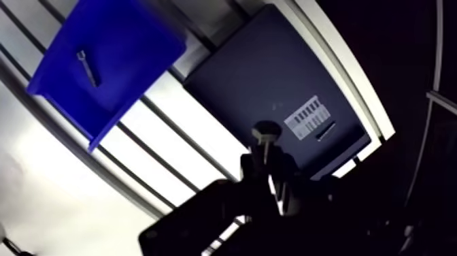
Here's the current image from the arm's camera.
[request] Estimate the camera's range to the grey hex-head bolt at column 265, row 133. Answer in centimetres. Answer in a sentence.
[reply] The grey hex-head bolt at column 265, row 133 is at a depth of 16.1 centimetres.
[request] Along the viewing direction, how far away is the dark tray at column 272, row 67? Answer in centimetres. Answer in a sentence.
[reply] The z-distance from the camera to the dark tray at column 272, row 67 is 27.8 centimetres.
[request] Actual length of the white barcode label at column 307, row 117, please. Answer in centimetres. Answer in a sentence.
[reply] The estimated length of the white barcode label at column 307, row 117 is 5.2 centimetres.
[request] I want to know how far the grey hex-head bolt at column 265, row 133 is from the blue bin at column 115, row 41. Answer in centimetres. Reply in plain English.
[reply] Straight-line distance, the grey hex-head bolt at column 265, row 133 to the blue bin at column 115, row 41: 20.8 centimetres.
